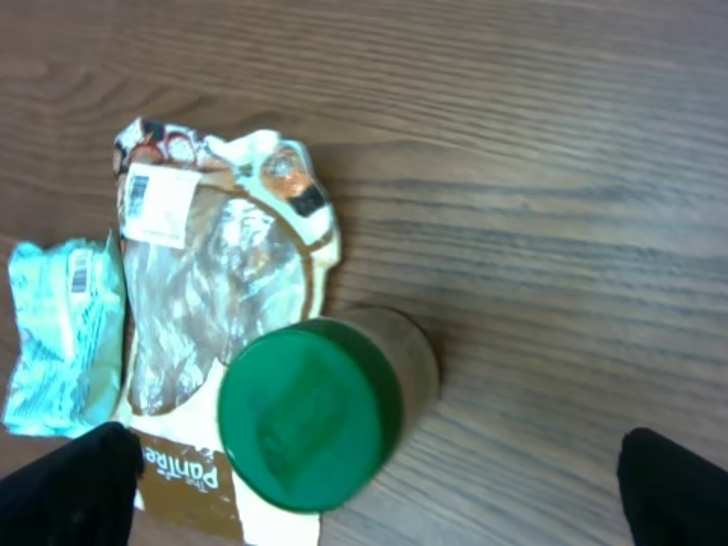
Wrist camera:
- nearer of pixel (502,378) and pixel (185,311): pixel (502,378)
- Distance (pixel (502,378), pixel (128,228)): 21.1 cm
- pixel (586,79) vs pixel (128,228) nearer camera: pixel (586,79)
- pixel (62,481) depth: 7.6 cm
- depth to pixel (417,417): 20.5 cm
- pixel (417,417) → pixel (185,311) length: 13.5 cm
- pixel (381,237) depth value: 24.9 cm
